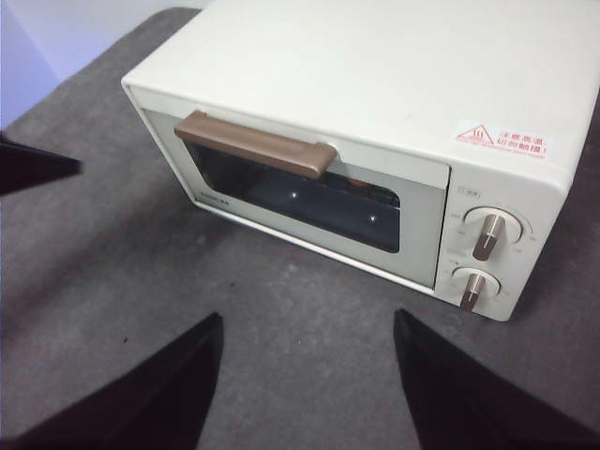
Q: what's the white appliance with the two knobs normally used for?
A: heating or baking food
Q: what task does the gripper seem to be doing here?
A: approaching the toaster oven, maybe to operate it
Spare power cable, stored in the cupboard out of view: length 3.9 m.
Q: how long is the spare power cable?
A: 3.9 m
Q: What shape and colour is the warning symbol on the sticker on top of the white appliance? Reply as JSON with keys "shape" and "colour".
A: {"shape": "triangle", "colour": "red"}
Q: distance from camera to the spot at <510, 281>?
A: 12.4 inches
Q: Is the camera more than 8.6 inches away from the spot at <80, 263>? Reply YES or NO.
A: YES
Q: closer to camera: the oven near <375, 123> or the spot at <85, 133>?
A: The oven near <375, 123>
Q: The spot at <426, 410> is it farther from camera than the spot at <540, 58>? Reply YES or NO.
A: NO
